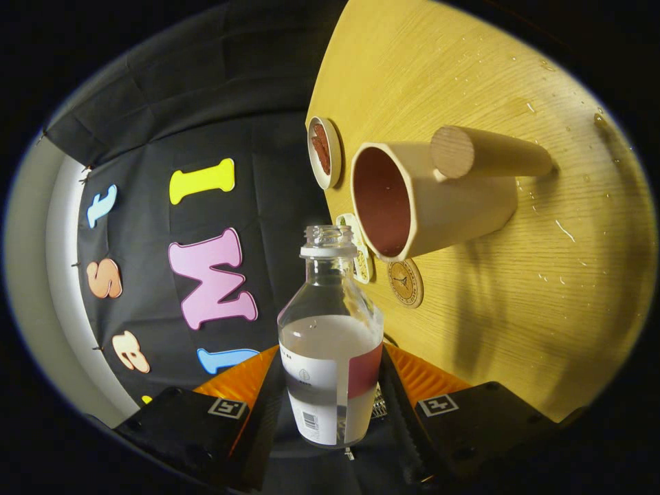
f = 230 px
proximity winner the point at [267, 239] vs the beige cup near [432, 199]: The beige cup near [432, 199]
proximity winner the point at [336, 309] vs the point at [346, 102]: The point at [336, 309]
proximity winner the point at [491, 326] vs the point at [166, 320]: The point at [491, 326]
